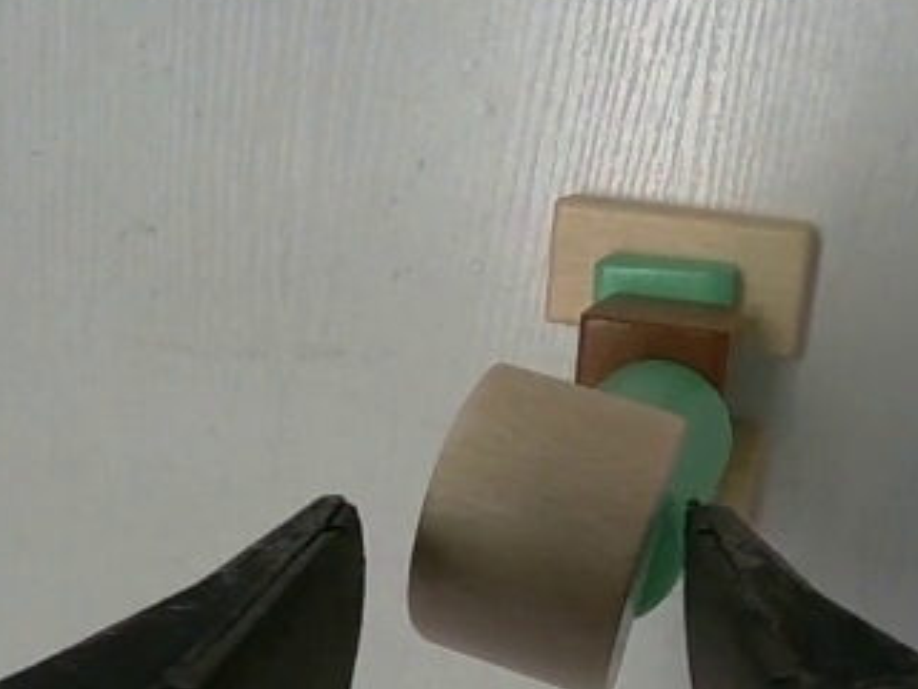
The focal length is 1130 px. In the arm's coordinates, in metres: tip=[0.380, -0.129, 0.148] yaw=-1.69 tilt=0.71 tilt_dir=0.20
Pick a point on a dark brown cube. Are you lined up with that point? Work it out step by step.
Dark brown cube: pixel (622, 327)
Going straight down, the gripper lands at: (518, 528)
Offset right in the image ≈ -0.004 m
Offset up in the image ≈ 0.015 m
Image right, in the arm's axes = (cos(yaw), sin(yaw)) = (cos(-1.69), sin(-1.69)) = (-0.119, -0.993)
Image up, in the arm's axes = (-sin(yaw), cos(yaw)) = (0.993, -0.119)
Move = offset right × image right + offset up × image up = -0.004 × (-0.119, -0.993) + 0.015 × (0.993, -0.119) = (0.015, 0.002) m
New position = tip + move = (0.380, -0.129) + (0.015, 0.002) = (0.395, -0.127) m
Distance to move = √(0.015² + 0.002²) = 0.015 m
Lined up (within 0.02 m)? 0.015 < 0.02, so yes
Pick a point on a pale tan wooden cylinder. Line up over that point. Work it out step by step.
Pale tan wooden cylinder: pixel (553, 476)
Going straight down, the gripper lands at: (518, 528)
Offset right in the image ≈ 0.007 m
Offset up in the image ≈ 0.010 m
Image right, in the arm's axes = (cos(yaw), sin(yaw)) = (cos(-1.69), sin(-1.69)) = (-0.119, -0.993)
Image up, in the arm's axes = (-sin(yaw), cos(yaw)) = (0.993, -0.119)
Move = offset right × image right + offset up × image up = 0.007 × (-0.119, -0.993) + 0.010 × (0.993, -0.119) = (0.009, -0.008) m
New position = tip + move = (0.380, -0.129) + (0.009, -0.008) = (0.389, -0.137) m
Distance to move = √(0.009² + (-0.008)²) = 0.012 m
Lined up before the move (within 0.02 m)? 0.012 < 0.02, so yes
